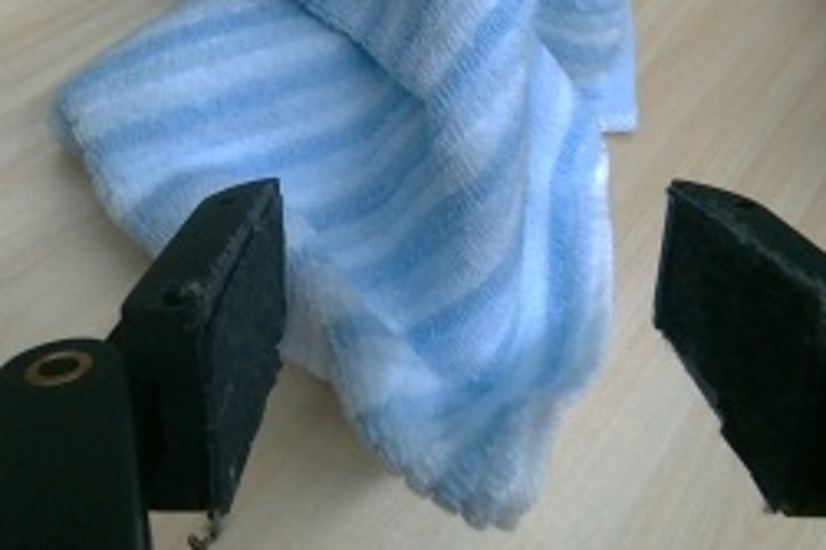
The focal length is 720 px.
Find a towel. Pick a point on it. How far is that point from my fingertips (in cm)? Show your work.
Where the fingertips would meet: at (472, 235), depth ≈ 11.4 cm
Towel: at (439, 172), depth ≈ 15.6 cm
Forward = object depth - fingertip depth = 15.6 - 11.4 = 4.2 cm
Right of the fingertips ≈ -0.4 cm
Down from the fingertips ≈ -1.1 cm
Distance = √(forward² + right² + down²) = √(4.2² + (-0.4)² + (-1.1)²) = 4.4 cm
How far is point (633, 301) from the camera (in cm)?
23.0
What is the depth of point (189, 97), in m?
0.169
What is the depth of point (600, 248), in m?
0.185
